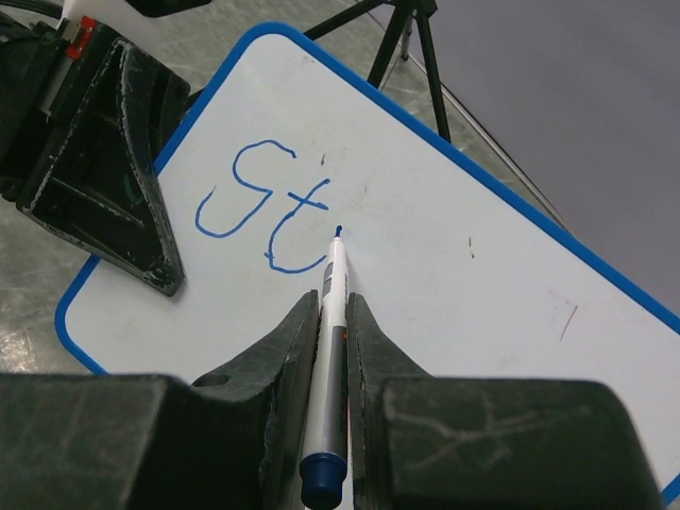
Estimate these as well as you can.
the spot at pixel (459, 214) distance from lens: 202mm
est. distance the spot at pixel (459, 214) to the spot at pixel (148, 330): 175mm
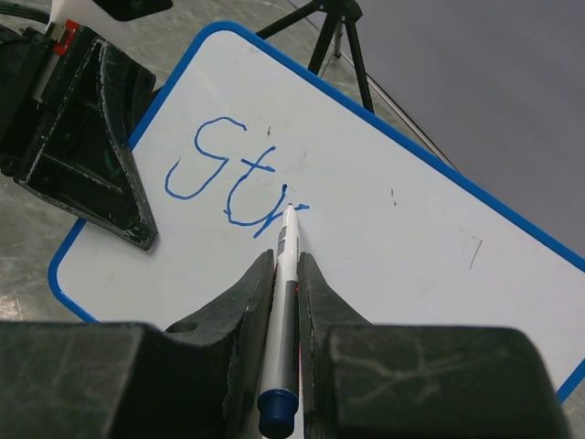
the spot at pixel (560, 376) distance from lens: 196mm
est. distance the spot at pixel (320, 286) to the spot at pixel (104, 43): 195mm
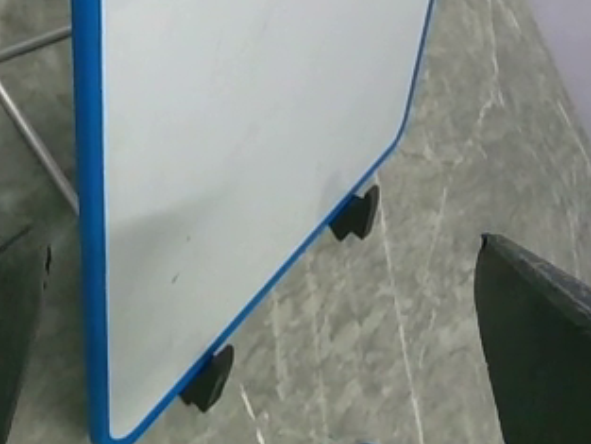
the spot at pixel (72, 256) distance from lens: 310mm
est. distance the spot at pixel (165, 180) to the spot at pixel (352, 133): 176mm
